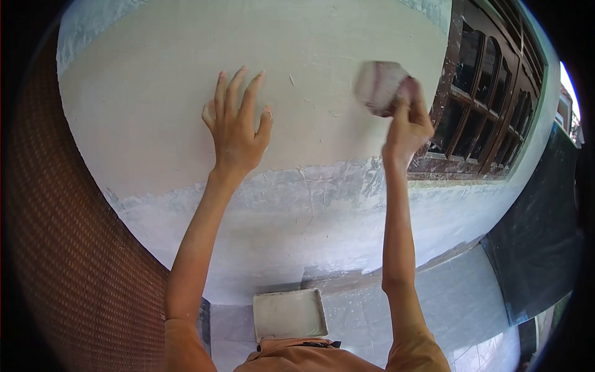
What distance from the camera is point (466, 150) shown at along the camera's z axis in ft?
1.552

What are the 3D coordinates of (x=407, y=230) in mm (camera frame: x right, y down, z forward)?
(186, 67, 279)

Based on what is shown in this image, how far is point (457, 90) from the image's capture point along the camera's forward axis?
1.041ft

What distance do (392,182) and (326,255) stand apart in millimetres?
552

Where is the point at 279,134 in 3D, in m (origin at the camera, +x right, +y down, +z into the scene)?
(-0.032, -0.106, 0.346)

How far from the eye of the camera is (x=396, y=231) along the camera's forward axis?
0.936 ft

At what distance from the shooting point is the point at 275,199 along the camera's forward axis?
1.536 ft

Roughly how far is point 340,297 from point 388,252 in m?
1.268

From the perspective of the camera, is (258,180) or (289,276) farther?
(289,276)

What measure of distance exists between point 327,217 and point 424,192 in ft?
1.122

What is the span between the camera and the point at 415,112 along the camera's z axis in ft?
0.754

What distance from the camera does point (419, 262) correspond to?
1148mm

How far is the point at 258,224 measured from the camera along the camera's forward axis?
0.536m

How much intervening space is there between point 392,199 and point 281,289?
3.051 feet

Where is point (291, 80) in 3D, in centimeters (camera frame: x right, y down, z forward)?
(-1.0, -18.0, 27.4)

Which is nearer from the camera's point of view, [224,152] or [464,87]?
[224,152]

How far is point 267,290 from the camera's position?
1.014 meters

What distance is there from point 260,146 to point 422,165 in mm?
492

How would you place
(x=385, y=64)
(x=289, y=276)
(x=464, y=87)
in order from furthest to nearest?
(x=289, y=276)
(x=464, y=87)
(x=385, y=64)

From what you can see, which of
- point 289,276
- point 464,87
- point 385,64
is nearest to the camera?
point 385,64

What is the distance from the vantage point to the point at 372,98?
276mm

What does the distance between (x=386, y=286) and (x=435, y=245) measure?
1.005 m
